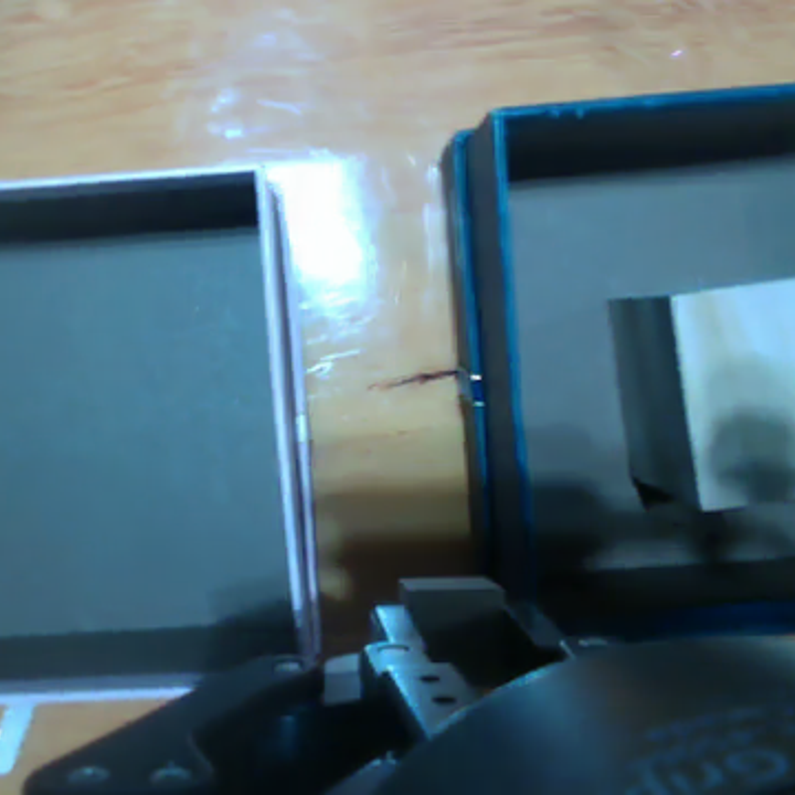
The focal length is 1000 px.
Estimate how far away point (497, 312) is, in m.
0.282
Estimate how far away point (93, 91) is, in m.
0.347
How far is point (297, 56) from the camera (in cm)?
34.4
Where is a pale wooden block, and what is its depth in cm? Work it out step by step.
Location: (760, 394)
Endpoints: (746, 286), (773, 501)
Span in pixels = √((773 - 746)² + (501 - 286)²) = 217 px
Real span ≈ 6.0 cm
Distance = focal length · real span / span in pixels = 1000 · 6.0 / 217 = 27.6 cm
